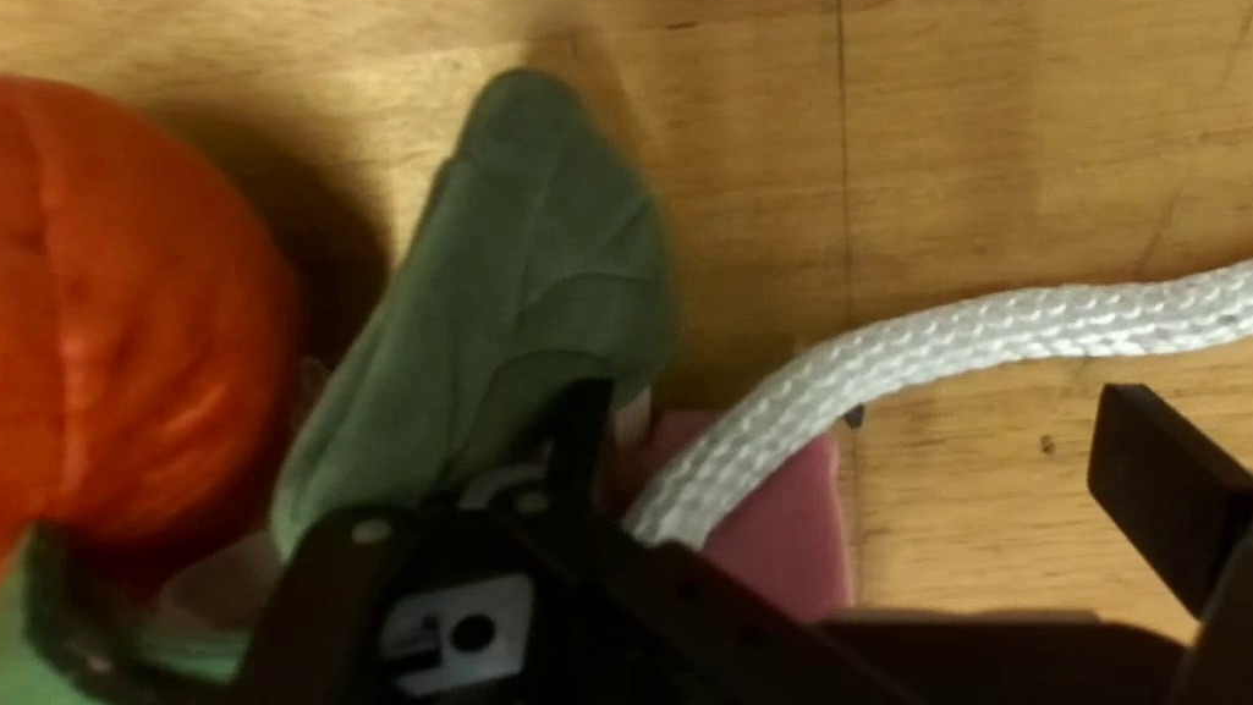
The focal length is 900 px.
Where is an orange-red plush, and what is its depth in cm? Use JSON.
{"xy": [100, 295], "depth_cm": 10.3}
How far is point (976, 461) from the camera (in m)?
0.191
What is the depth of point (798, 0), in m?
0.159
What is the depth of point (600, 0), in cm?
15.6
